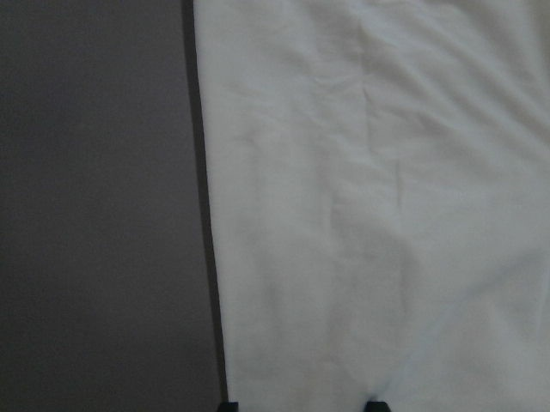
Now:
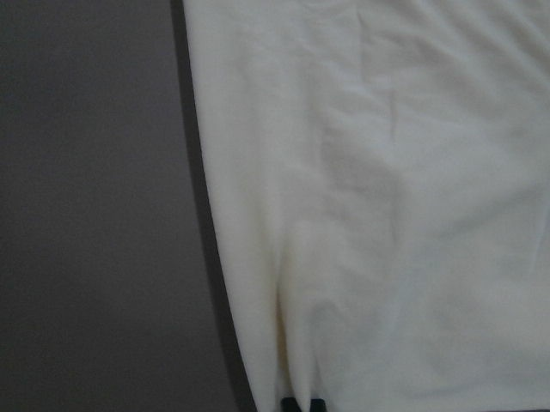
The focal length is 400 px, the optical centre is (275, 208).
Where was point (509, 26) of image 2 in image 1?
[504, 100]
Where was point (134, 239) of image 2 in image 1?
[145, 309]
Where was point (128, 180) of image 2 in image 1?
[141, 249]
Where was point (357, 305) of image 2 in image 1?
[369, 377]
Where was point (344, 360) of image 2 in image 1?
out of view
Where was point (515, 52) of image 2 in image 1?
[510, 124]
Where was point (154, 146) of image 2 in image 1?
[167, 215]
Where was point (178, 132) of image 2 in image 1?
[191, 201]
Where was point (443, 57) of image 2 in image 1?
[444, 130]
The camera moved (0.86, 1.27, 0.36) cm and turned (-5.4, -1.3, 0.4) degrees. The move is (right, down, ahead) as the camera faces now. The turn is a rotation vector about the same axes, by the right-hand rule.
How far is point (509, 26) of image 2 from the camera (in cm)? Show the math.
In image 1: (504, 100)
Lens distortion: small
Without the rotation = (504, 100) rotated by (5.4, 1.3, -0.4) degrees = (523, 55)
Disparity in y = 55 - 26 = 29 px
Pixels from centre = 55 - 208 = -153 px
Depth = (focal length * move down - pixels from centre * move ahead) / disparity = (400 * 1.27 - (-153) * 0.36) / 29 = (508 - (-55.08)) / 29 = 563.08 / 29 = 19.4 cm
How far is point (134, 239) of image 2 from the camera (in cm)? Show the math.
In image 1: (145, 309)
Lens distortion: small
Without the rotation = (145, 309) rotated by (5.4, 1.3, -0.4) degrees = (158, 270)
Disparity in y = 270 - 239 = 31 px
Pixels from centre = 270 - 208 = 62 px
Depth = (focal length * move down - pixels from centre * move ahead) / disparity = (400 * 1.27 - 62 * 0.36) / 31 = (508 - 22.32) / 31 = 485.68 / 31 = 15.7 cm
